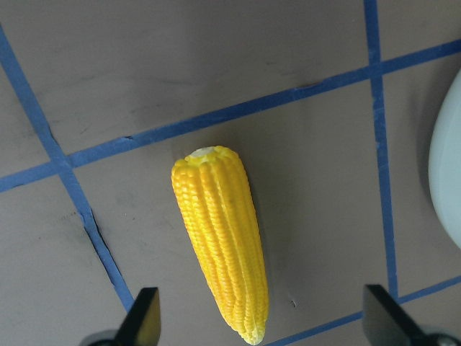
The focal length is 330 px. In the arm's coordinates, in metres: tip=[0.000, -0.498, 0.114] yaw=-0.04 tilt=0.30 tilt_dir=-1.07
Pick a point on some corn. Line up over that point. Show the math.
Corn: pixel (210, 182)
Going straight down, the gripper lands at: (234, 224)
Error right in the picture ≈ -0.014 m
Error up in the picture ≈ 0.031 m
Picture right, in the arm's axes = (cos(yaw), sin(yaw)) = (cos(-0.04), sin(-0.04)) = (0.999, -0.040)
Picture up, in the arm's axes = (-sin(yaw), cos(yaw)) = (0.040, 0.999)
Move = error right · picture right + error up · picture up = -0.014 · (0.999, -0.040) + 0.031 · (0.040, 0.999) = (-0.013, 0.032) m
Target = tip + move = (0.000, -0.498) + (-0.013, 0.032) = (-0.013, -0.466) m
Length of the move = √((-0.013)² + 0.032²) = 0.035 m
Lined up to begin with (within 0.02 m)? 0.035 ≥ 0.02, so no
